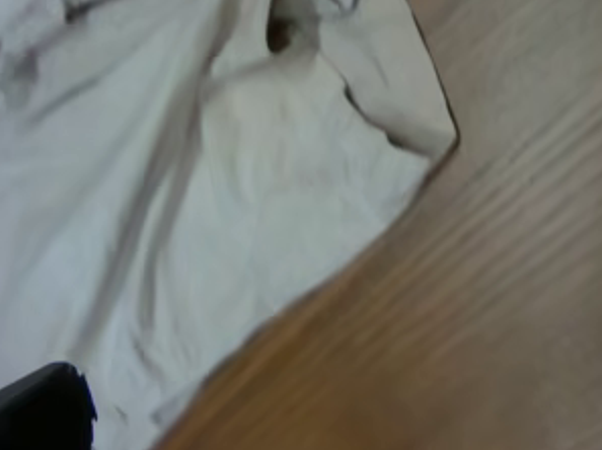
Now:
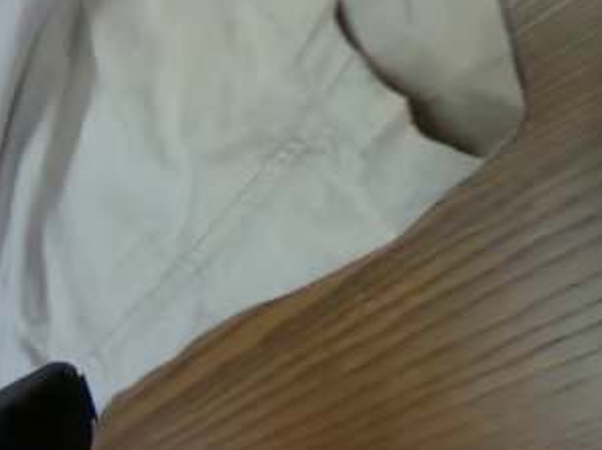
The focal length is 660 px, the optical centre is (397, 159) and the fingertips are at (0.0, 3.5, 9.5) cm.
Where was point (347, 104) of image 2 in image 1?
[351, 142]
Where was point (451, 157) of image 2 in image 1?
[412, 160]
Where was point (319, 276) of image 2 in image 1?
[339, 266]
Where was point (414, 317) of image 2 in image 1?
[404, 293]
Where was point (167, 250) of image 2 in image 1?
[238, 264]
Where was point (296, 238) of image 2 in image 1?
[324, 237]
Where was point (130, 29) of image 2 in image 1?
[224, 117]
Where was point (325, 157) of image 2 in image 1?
[340, 179]
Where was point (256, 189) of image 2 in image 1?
[298, 209]
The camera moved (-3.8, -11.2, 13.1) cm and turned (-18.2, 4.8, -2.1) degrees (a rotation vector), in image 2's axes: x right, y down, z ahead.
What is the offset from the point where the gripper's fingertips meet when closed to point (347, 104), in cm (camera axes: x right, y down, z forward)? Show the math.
In image 1: (351, 142)
Lens distortion: small
With the camera's turn undone = (351, 142) rotated by (18.2, -4.8, 2.1) degrees = (295, -81)
Shift in y = -81 − 104 = -185 px
Pixels from centre = -81 − 159 = -240 px
Depth = (focal length × move down − pixels from centre × move ahead) / shift = (660 × (-11.2) − (-240) × 13.1) / (-185) = (-7392 − (-3144)) / (-185) = -4248 / (-185) = 23.0 cm
Right of the camera = (x − centre x) × depth / focal length = (347 − 397) × 23.0 / 660 = -1.7 cm
Down from the camera = (y − centre y) × depth / focal length = (104 − 159) × 23.0 / 660 = -1.9 cm
Offset = (right, down, depth) − fingertips = (-1.7, -1.9, 23.0) − (0.0, 3.5, 9.5) = (-1.7, -5.4, 13.5) cm
Would the fingertips close on that exact spot? no
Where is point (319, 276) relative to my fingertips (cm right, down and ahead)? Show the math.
In image 1: (339, 266)
Lens distortion: small
With the camera's turn undone = (339, 266) rotated by (18.2, -4.8, 2.1) degrees = (282, 51)
Shift in y = 51 − 276 = -225 px
Pixels from centre = 51 − 159 = -108 px
Depth = (focal length × move down − pixels from centre × move ahead) / shift = (660 × (-11.2) − (-108) × 13.1) / (-225) = (-7392 − (-1414.8)) / (-225) = -5977.2 / (-225) = 26.6 cm
Right of the camera = (x − centre x) × depth / focal length = (319 − 397) × 26.6 / 660 = -3.1 cm
Down from the camera = (y − centre y) × depth / focal length = (276 − 159) × 26.6 / 660 = 4.7 cm
Offset = (right, down, depth) − fingertips = (-3.1, 4.7, 26.6) − (0.0, 3.5, 9.5) = (-3.1, 1.2, 17.1) cm
Would the fingertips close on that exact spot? no
